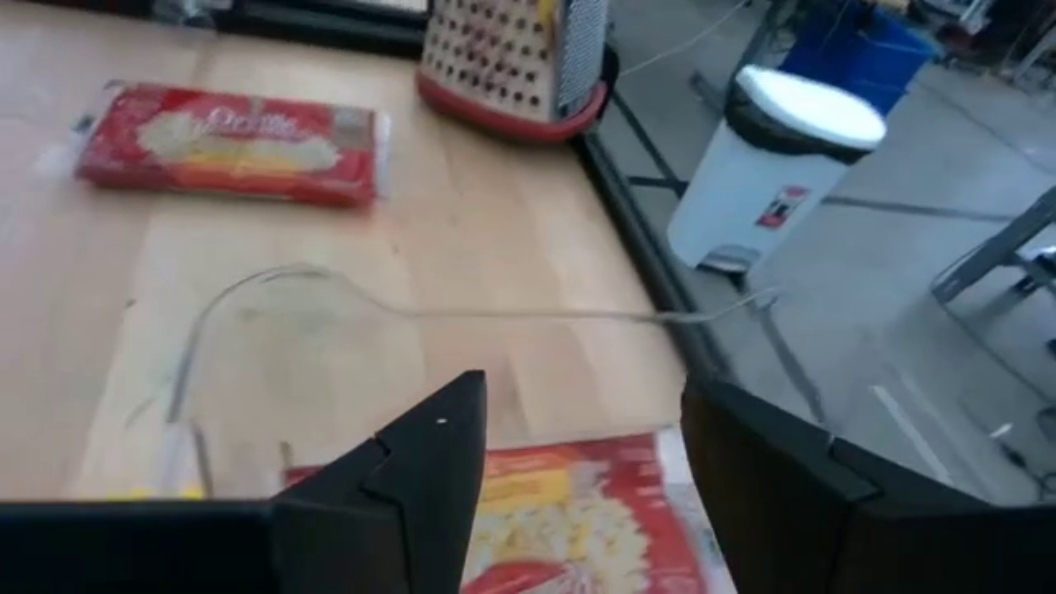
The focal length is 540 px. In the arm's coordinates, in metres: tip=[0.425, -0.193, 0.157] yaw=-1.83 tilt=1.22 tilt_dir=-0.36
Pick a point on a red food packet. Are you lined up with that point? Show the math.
Red food packet: pixel (561, 494)
Where the gripper would land, going straight down: (479, 579)
Gap right in the picture ≈ 0.028 m
Gap up in the picture ≈ 0.033 m
Picture right, in the arm's axes = (cos(yaw), sin(yaw)) = (cos(-1.83), sin(-1.83)) = (-0.256, -0.967)
Picture up, in the arm's axes = (-sin(yaw), cos(yaw)) = (0.967, -0.256)
Move = gap right × picture right + gap up × picture up = 0.028 × (-0.256, -0.967) + 0.033 × (0.967, -0.256) = (0.025, -0.036) m
New position = tip + move = (0.425, -0.193) + (0.025, -0.036) = (0.450, -0.229) m
Length of the move = √(0.025² + (-0.036)²) = 0.044 m
Lined up (within 0.02 m)? 0.044 ≥ 0.02, so no
